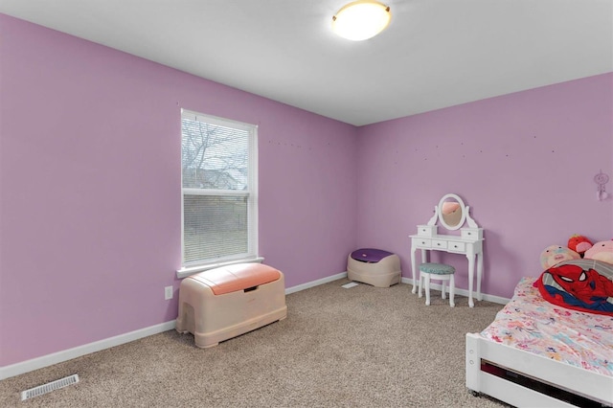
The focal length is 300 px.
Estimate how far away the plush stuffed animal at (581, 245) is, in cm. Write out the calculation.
Edge pixels: (570, 237), (588, 250)
Physical span ~ 20.9 cm
Apparent span = sqrt((588 - 570)**2 + (250 - 237)**2) = 22 px
Distance = focal length * physical span / apparent span = 300 * 20.9 / 22 = 285.0 cm
